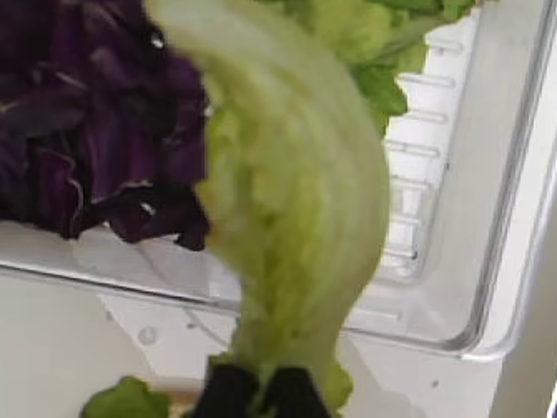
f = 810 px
> distance from camera to the point at (526, 69) in centimetres? Round it. Use a full sentence.
The range from the camera to the point at (526, 69) is 21 cm.
> Which is farther from the spot the photo was taken from, the point at (534, 310) or the point at (497, 280)? Use a full sentence.
Of the two, the point at (534, 310) and the point at (497, 280), the farther is the point at (534, 310).
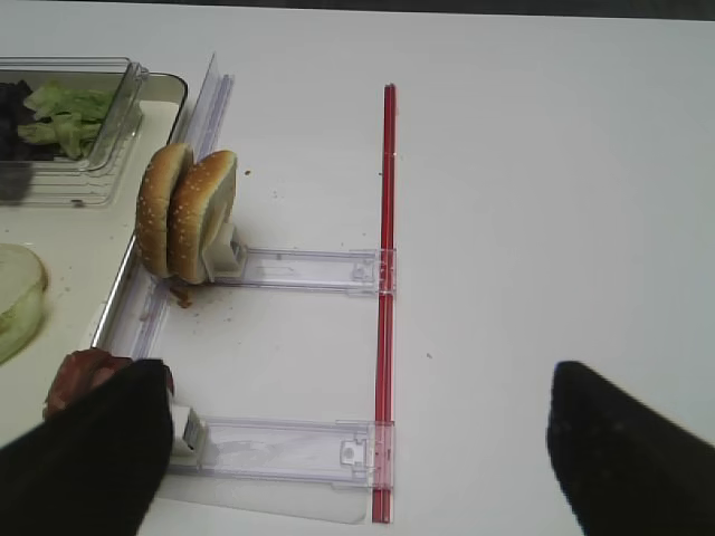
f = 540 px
> distance from camera to the point at (143, 402) in centimetres? Round it. Use a full sentence.
The range from the camera to the point at (143, 402) is 11 cm.
> Which is farther from the spot the photo was taken from, the point at (531, 30) or the point at (457, 130)? Use a full sentence.
Of the two, the point at (531, 30) and the point at (457, 130), the farther is the point at (531, 30).
